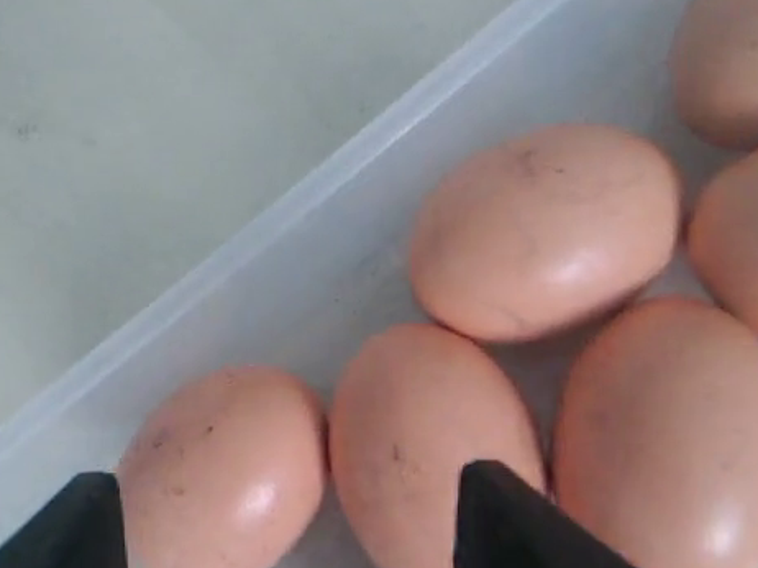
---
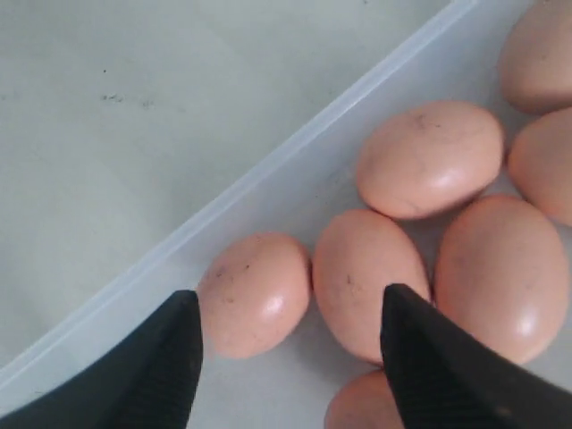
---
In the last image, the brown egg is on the right.
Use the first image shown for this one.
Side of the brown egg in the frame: right.
